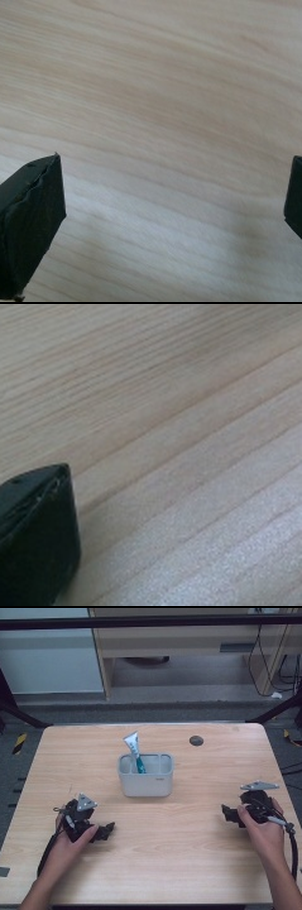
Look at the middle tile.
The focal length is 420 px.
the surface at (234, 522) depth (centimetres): 9.9
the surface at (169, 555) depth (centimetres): 9.8
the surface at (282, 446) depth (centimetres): 10.4
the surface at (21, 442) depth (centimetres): 11.8
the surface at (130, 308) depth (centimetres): 13.3
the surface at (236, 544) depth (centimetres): 9.6
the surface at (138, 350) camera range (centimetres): 12.5
